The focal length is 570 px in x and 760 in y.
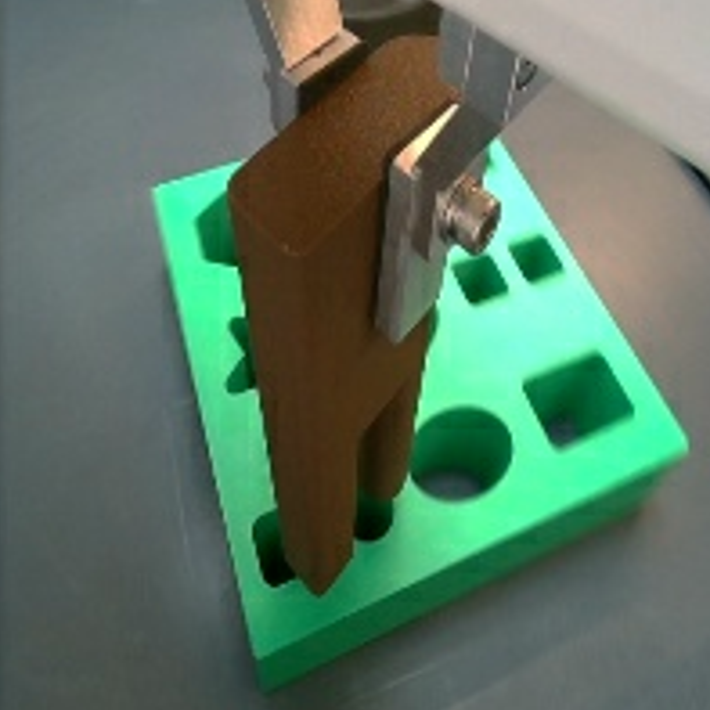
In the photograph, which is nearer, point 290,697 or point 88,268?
point 290,697

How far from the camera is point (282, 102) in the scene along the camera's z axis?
0.138 metres

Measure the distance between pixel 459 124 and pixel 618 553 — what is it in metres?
0.262

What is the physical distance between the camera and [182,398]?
0.340m

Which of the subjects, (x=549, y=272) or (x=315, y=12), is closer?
(x=315, y=12)

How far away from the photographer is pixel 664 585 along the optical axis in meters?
0.311

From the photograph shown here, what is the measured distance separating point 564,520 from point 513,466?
0.110 feet

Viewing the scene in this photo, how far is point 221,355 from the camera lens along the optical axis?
0.297m

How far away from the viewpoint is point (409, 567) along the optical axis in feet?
0.830

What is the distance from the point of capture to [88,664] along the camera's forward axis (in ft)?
0.878

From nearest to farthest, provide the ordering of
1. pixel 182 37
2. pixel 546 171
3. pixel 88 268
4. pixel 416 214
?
1. pixel 416 214
2. pixel 88 268
3. pixel 546 171
4. pixel 182 37

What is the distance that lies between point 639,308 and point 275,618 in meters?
0.303

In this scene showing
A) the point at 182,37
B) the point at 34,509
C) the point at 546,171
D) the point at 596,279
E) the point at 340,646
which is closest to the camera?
the point at 340,646

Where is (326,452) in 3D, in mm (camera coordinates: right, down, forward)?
(-9, 21, 165)

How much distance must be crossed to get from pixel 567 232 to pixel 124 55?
39.3cm

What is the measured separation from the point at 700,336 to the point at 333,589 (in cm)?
29.8

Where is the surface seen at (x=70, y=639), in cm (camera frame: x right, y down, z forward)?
(-14.3, 10.8, 27.2)

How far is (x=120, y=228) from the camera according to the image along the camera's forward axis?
1.313ft

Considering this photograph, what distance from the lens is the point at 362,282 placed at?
0.136 metres

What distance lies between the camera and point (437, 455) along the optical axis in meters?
0.317

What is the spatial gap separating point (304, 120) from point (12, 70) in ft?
1.547

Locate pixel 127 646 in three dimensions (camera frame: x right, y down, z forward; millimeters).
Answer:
(-114, 110, 273)

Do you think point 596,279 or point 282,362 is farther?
point 596,279
